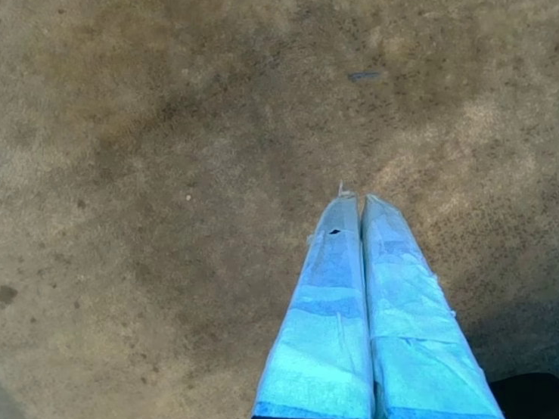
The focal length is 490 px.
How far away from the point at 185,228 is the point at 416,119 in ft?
0.81

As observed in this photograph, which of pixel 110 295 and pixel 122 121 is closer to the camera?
pixel 122 121

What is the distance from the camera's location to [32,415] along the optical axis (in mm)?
573

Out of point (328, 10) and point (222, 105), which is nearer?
point (328, 10)

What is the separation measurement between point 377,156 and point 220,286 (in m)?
0.21

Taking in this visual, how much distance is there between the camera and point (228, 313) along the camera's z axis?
51.7 cm

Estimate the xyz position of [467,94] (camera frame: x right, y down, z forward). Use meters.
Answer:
(0.172, -0.105, 0.443)

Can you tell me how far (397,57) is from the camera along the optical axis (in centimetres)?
44.0

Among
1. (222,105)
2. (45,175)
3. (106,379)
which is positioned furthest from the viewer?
(106,379)

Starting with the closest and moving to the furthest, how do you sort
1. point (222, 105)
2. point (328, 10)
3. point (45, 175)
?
1. point (328, 10)
2. point (222, 105)
3. point (45, 175)

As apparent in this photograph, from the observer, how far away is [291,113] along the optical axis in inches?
18.12

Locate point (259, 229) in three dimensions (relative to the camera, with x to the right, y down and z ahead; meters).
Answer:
(-0.019, 0.021, 0.491)

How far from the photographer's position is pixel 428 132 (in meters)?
0.45

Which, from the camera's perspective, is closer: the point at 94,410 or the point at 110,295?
the point at 110,295

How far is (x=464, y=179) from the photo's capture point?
462mm

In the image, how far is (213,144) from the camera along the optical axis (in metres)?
0.47

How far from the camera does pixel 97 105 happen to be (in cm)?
47.4

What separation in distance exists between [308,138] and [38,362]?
1.277ft

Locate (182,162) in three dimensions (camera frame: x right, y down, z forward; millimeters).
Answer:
(-93, -44, 481)

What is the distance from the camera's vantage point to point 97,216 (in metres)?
0.50

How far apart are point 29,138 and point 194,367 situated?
28.7cm

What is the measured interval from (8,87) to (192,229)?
21.4 cm

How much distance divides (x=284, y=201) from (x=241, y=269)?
3.33 inches
